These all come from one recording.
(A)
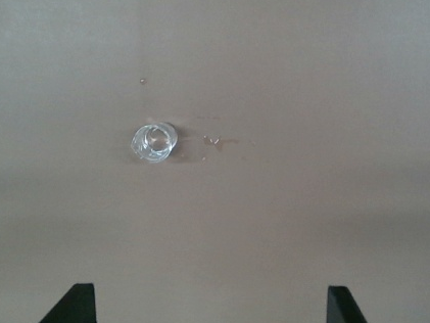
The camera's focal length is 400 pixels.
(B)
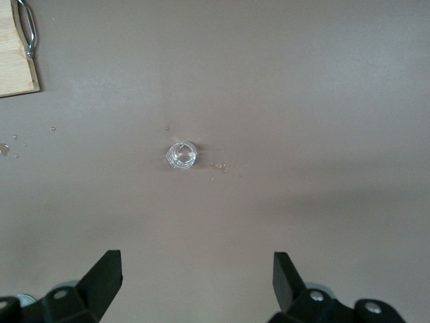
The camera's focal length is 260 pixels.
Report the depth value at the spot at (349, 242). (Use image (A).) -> It's roughly 57.1 cm from the lens.
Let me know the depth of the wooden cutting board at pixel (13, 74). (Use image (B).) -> Close to 48.3 cm.
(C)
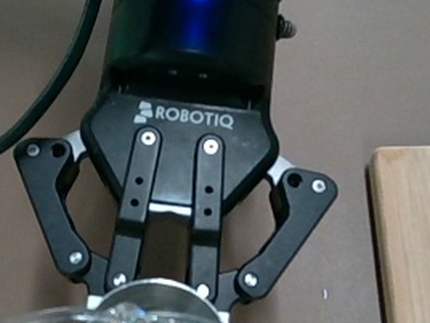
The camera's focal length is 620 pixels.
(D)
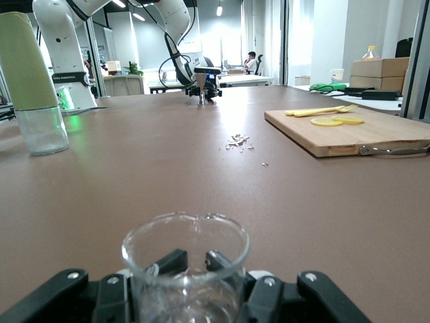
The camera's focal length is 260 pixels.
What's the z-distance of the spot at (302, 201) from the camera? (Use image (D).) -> I'd say 25.7 cm.
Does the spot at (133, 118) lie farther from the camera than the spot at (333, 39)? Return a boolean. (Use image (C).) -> False
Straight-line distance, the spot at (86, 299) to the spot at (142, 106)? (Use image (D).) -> Just about 103.0 cm.
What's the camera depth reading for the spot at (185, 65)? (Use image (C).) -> It's 23.1 cm away.
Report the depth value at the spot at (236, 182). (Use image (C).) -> The depth is 23.2 cm.
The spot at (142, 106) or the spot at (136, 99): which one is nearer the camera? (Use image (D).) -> The spot at (142, 106).
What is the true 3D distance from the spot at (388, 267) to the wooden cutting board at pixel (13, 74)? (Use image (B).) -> Just about 85.5 cm.
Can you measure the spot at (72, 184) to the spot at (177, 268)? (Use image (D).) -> Looks like 25.9 cm.
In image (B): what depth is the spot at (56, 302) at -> Somewhere near 10.0 cm.
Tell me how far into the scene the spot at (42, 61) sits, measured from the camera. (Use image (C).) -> 42.3 cm or so.
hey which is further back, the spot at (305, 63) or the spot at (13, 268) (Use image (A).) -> My answer is the spot at (13, 268).
